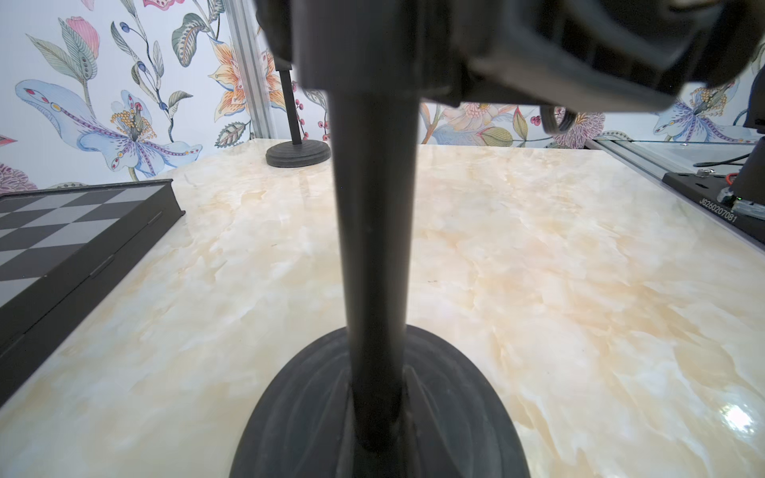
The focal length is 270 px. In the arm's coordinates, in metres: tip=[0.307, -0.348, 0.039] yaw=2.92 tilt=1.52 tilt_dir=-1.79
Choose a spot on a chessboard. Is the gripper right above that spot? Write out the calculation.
Chessboard: pixel (75, 234)
Spot straight below the gripper: (382, 447)
Gap right in the image ≈ -0.225 m
Gap up in the image ≈ 0.114 m
Image right, in the arm's axes = (cos(yaw), sin(yaw)) = (cos(2.92), sin(2.92)) = (-0.976, 0.220)
Image up, in the arm's axes = (-sin(yaw), cos(yaw)) = (-0.220, -0.976)
Move = gap right × image right + gap up × image up = -0.225 × (-0.976, 0.220) + 0.114 × (-0.220, -0.976) = (0.195, -0.161) m
Goal = tip + move = (0.307, -0.348) + (0.195, -0.161) = (0.502, -0.509) m
Length of the move = √(0.195² + (-0.161)²) = 0.253 m
Lined up (within 0.02 m)? 0.253 ≥ 0.02, so no
